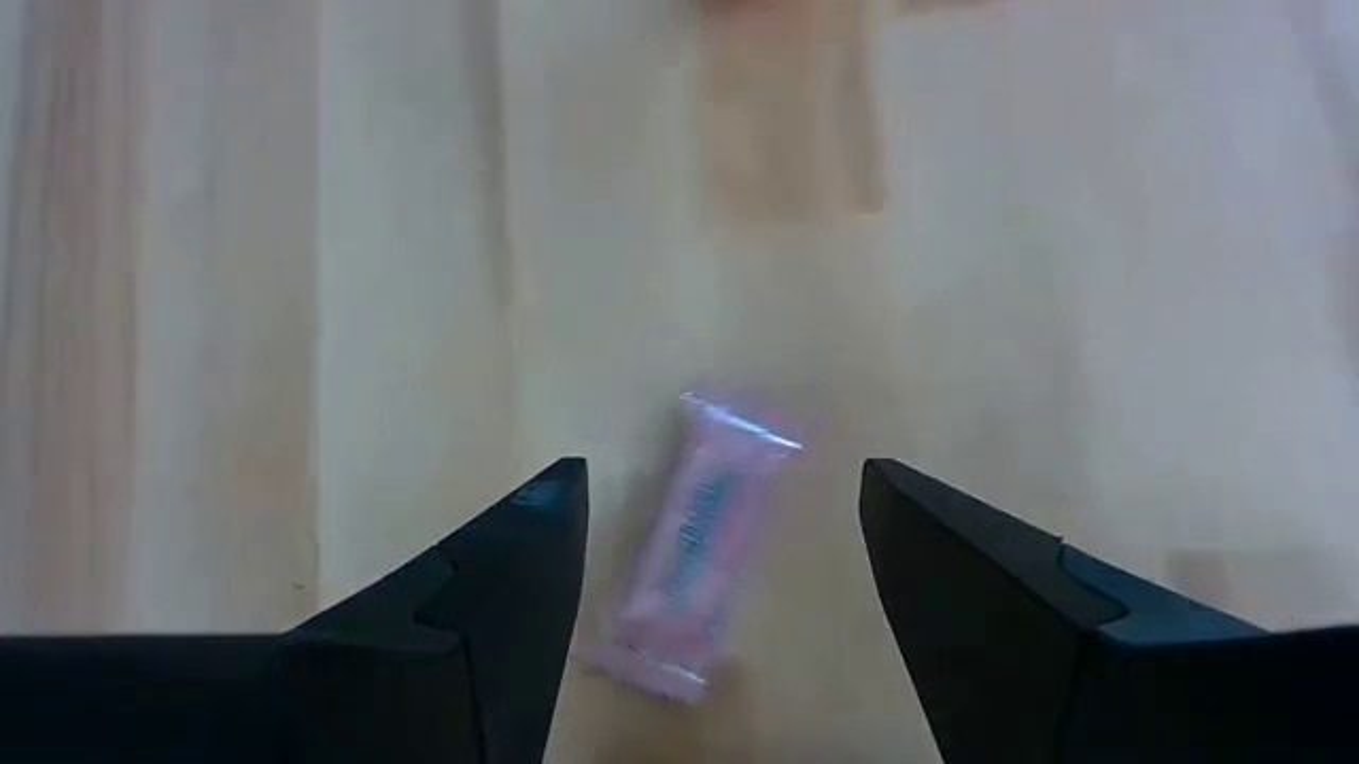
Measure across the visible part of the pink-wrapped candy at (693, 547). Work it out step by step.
Physical size ~ 5.8 cm
Endpoints: (639, 684), (745, 416)
Size in the image = sqrt((745 - 639)**2 + (684 - 416)**2) = 288 px
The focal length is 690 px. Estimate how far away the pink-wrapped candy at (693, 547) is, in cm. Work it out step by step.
Distance from the camera = focal length * physical size / size in the image = 690 * 5.8 / 288 = 13.9 cm
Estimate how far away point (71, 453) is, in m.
0.15
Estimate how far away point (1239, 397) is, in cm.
13.9
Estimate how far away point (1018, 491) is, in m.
0.14
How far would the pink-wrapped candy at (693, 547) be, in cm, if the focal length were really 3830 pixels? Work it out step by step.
Distance from the camera = focal length * physical size / size in the image = 3830 * 5.8 / 288 = 77.1 cm
